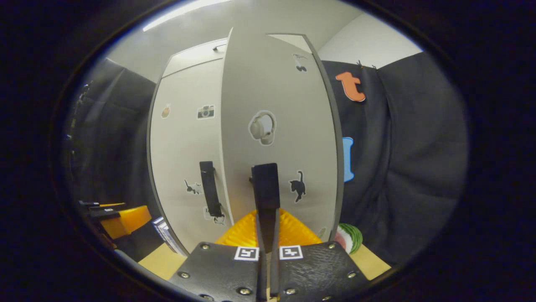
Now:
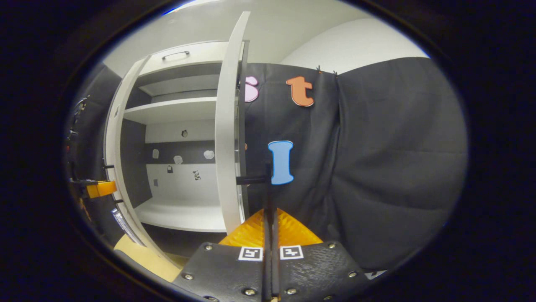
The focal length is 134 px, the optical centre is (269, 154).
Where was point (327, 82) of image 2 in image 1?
[371, 76]
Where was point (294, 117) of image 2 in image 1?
[351, 113]
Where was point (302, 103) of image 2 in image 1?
[355, 99]
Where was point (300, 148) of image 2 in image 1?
[361, 144]
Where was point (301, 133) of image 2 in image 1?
[360, 128]
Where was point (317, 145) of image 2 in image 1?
[374, 140]
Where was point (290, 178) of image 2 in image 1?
[352, 175]
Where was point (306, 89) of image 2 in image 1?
[356, 84]
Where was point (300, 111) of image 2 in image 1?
[354, 106]
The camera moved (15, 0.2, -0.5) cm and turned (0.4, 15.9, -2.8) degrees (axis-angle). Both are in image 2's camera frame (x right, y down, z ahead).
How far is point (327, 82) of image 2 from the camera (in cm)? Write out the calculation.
Match in image 1: (371, 76)
Lens distortion: too large to triangulate
Depth ≈ 79.4 cm
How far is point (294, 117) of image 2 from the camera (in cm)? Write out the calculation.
Match in image 1: (351, 113)
Lens distortion: too large to triangulate
Depth ≈ 77.8 cm
